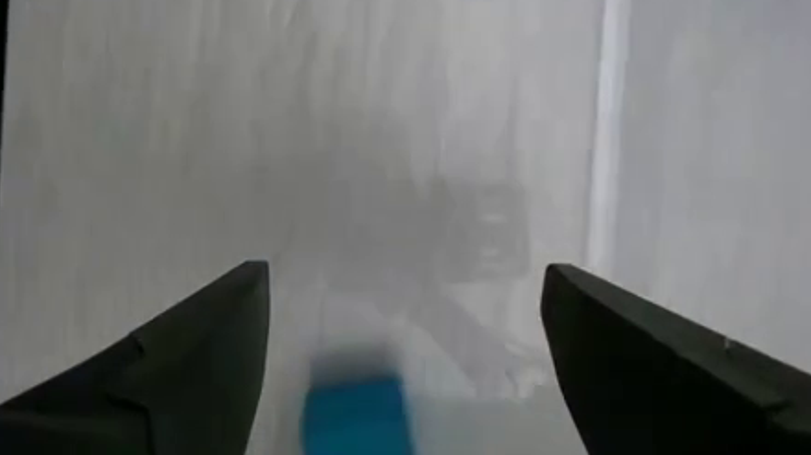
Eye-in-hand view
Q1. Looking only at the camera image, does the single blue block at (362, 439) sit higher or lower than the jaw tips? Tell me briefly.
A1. The single blue block at (362, 439) is lower in the camera image.

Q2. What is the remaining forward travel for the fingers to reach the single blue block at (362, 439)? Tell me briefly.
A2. The axial distance from the jaws to the single blue block at (362, 439) is 4.0 centimetres.

